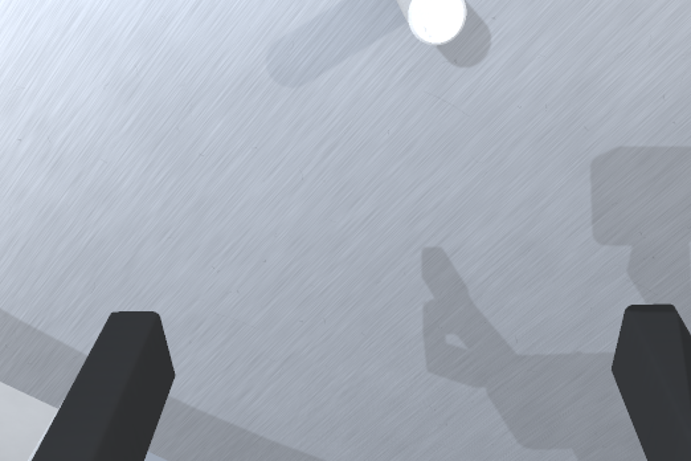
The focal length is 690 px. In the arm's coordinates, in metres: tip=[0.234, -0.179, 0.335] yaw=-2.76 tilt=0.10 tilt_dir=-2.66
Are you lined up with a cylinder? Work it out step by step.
Cylinder: pixel (432, 9)
Spot straight below the gripper: (339, 32)
Offset right in the picture ≈ 0.036 m
Offset up in the picture ≈ 0.022 m
Picture right, in the arm's axes = (cos(yaw), sin(yaw)) = (cos(-2.76), sin(-2.76)) = (-0.928, -0.372)
Picture up, in the arm's axes = (-sin(yaw), cos(yaw)) = (0.372, -0.928)
Move = offset right × picture right + offset up × picture up = 0.036 × (-0.928, -0.372) + 0.022 × (0.372, -0.928) = (-0.025, -0.034) m
Goal = tip + move = (0.234, -0.179) + (-0.025, -0.034) = (0.209, -0.213) m
Length of the move = √((-0.025)² + (-0.034)²) = 0.042 m
Lined up (within 0.02 m)? 0.042 ≥ 0.02, so no
